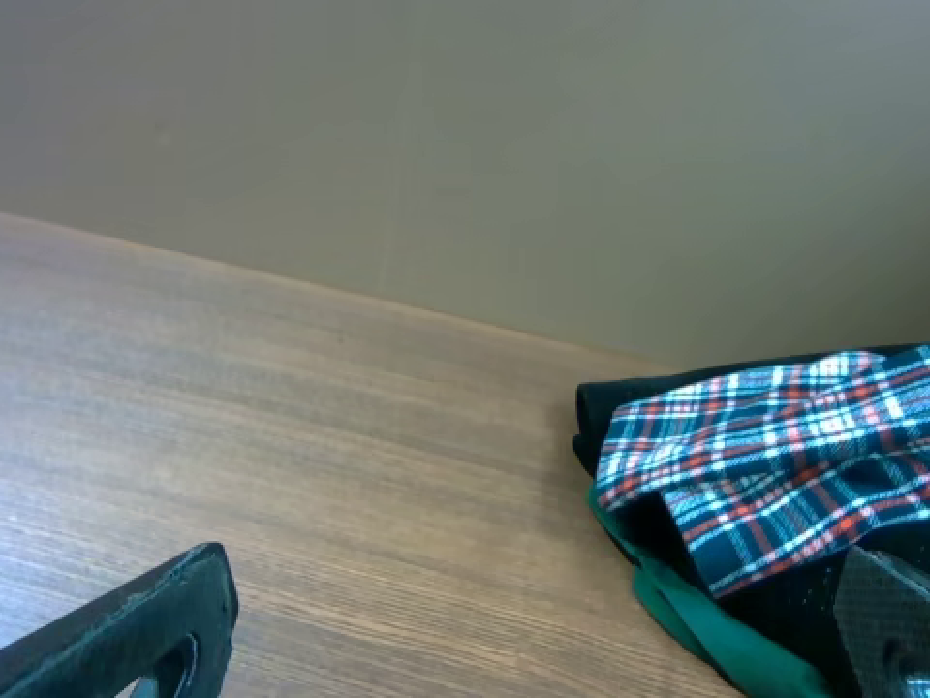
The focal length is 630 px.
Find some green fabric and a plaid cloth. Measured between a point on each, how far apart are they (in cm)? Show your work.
Green fabric: at (684, 619), depth ≈ 31.7 cm
Plaid cloth: at (793, 456), depth ≈ 31.8 cm
Offset across the image ≈ 9.9 cm
Depth offset = 31.8 − 31.7 = 0.1 cm
Total distance = √(offset across the image² + depth offset²) = √(9.9² + 0.1²) = 9.9 cm
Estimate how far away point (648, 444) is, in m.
0.383
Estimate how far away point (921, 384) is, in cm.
33.1
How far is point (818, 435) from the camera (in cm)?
32.8
